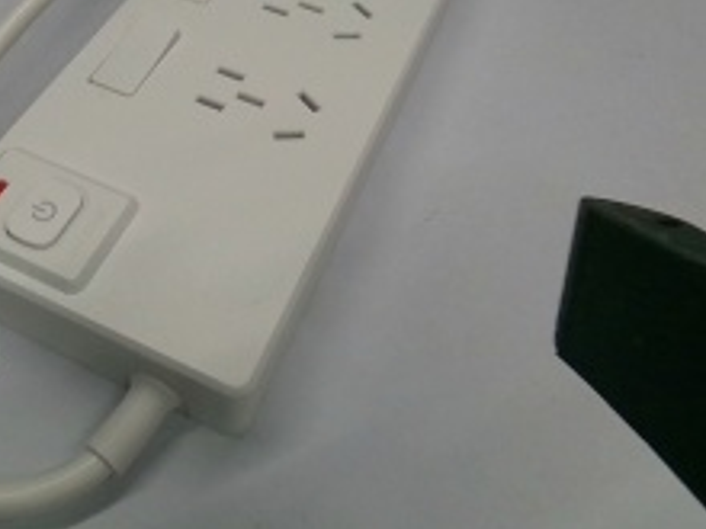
The camera is separated from the power button @ x=43, y=226 by 5.9 in.
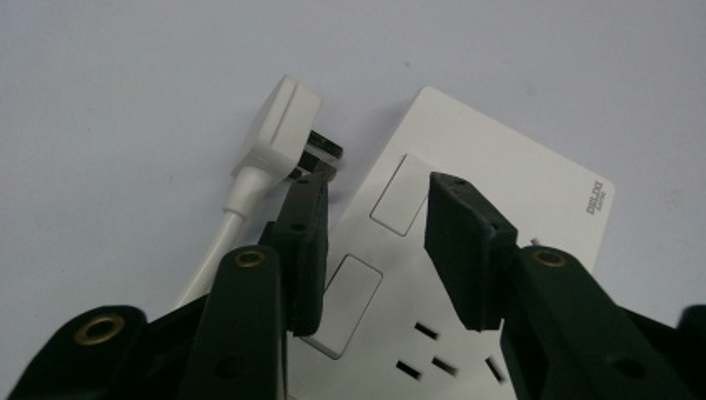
The camera is separated from the power strip @ x=485, y=165 by 5.3 in.
